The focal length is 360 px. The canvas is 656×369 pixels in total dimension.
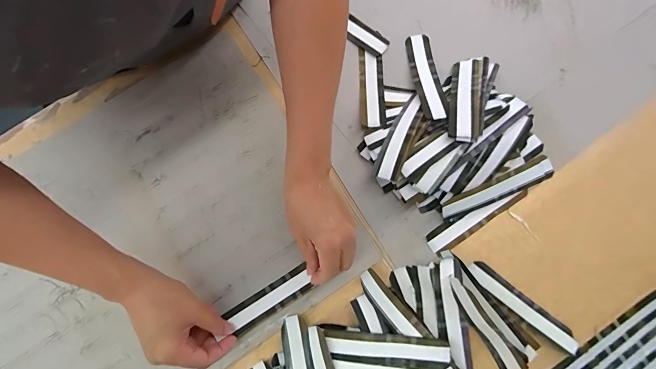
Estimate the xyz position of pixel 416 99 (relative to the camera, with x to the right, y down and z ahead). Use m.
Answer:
(0.109, -0.104, 0.445)

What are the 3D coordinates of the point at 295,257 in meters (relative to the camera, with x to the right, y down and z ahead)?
(-0.040, 0.088, 0.432)

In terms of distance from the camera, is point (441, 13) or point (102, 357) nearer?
point (102, 357)

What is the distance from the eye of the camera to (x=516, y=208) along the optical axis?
441 mm

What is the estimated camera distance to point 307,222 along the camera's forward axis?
14.44 inches

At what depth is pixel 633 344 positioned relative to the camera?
1.339 ft

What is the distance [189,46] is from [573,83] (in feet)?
1.666

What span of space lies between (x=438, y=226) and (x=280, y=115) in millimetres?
246

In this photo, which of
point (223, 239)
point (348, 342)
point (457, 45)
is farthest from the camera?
point (457, 45)

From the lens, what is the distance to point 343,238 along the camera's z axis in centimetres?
36.5

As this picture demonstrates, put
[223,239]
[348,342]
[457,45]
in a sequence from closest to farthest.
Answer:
[348,342], [223,239], [457,45]

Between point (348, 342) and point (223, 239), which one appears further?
point (223, 239)

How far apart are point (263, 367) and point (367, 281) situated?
0.506 feet

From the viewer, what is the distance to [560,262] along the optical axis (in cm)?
42.6

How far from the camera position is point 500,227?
1.438ft

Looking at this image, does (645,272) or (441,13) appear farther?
(441,13)

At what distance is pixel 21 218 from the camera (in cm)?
29.8

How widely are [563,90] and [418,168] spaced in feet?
0.783

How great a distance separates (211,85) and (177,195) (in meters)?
0.151

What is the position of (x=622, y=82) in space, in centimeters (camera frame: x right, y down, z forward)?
(39.3, -13.6, 48.5)

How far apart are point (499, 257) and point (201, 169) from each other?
38.1 cm

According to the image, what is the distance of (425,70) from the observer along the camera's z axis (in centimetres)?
46.7

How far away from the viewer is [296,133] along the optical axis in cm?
35.7
